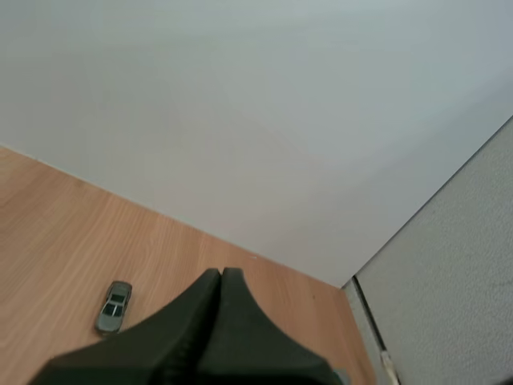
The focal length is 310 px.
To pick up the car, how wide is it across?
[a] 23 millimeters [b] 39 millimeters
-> a
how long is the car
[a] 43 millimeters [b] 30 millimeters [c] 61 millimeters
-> c
